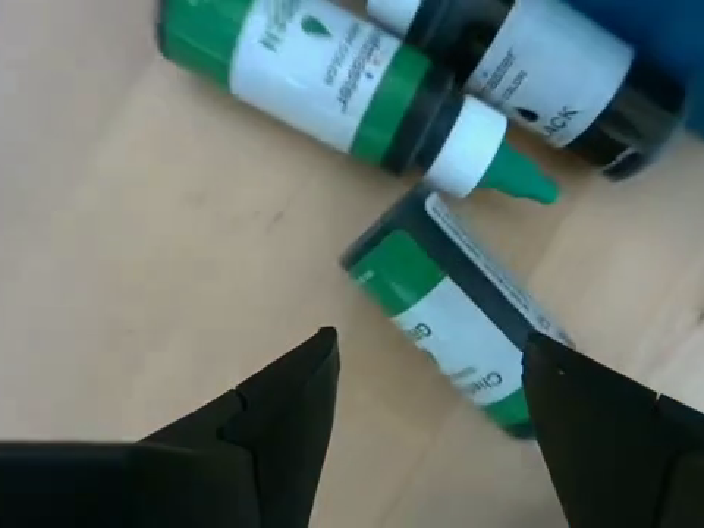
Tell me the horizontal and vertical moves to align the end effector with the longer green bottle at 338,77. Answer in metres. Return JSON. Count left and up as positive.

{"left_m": 0.022, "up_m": 0.060}

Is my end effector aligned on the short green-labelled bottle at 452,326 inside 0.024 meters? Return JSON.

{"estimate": true}

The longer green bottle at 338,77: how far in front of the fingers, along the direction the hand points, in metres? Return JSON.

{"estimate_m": 0.038}

